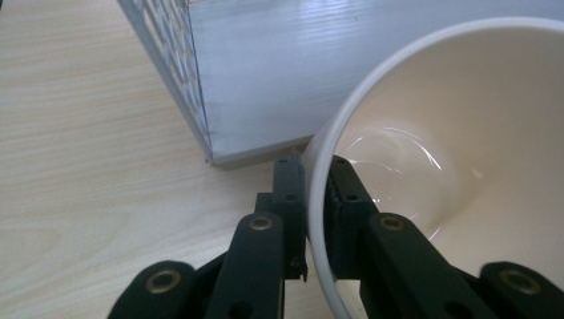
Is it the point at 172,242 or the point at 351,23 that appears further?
the point at 351,23

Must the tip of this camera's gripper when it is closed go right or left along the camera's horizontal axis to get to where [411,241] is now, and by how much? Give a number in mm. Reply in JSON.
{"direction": "right", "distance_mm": 20}

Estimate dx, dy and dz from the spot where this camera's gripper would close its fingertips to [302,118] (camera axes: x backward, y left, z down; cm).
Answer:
(-8.3, -0.4, -3.5)

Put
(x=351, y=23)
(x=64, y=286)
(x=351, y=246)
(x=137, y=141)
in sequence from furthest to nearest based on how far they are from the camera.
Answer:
1. (x=351, y=23)
2. (x=137, y=141)
3. (x=64, y=286)
4. (x=351, y=246)

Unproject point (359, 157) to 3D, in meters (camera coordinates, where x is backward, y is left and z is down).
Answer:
(-0.177, -0.048, -0.001)

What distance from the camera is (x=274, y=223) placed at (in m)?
0.072

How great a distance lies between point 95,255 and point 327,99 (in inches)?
7.06

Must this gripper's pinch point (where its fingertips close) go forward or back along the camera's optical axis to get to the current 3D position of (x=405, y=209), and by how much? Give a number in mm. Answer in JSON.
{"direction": "forward", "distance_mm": 59}

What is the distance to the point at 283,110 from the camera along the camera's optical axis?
0.199 meters

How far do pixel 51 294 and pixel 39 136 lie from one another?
4.47 inches

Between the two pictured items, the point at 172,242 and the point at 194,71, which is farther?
the point at 194,71

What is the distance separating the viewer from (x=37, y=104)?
22.1 cm

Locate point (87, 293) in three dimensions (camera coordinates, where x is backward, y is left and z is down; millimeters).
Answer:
(-164, 112, 76)

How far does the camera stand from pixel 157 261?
0.172 meters

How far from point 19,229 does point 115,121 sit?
8.9 centimetres

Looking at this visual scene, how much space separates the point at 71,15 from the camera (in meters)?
0.264

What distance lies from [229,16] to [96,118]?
0.133 metres

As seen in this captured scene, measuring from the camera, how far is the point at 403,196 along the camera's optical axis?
0.571 feet

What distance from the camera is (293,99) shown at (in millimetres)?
204

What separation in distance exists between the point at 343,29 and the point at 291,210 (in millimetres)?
202

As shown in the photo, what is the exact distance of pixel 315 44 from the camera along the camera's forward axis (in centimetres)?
22.7

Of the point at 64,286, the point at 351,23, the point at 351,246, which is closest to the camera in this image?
the point at 351,246

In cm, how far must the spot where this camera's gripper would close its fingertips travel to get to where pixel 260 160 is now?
8.8

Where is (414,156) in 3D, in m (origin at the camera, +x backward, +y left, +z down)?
(-0.175, -0.080, -0.002)

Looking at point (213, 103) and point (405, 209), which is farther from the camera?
point (213, 103)

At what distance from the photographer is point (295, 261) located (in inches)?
3.13

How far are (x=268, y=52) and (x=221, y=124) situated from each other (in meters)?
0.072
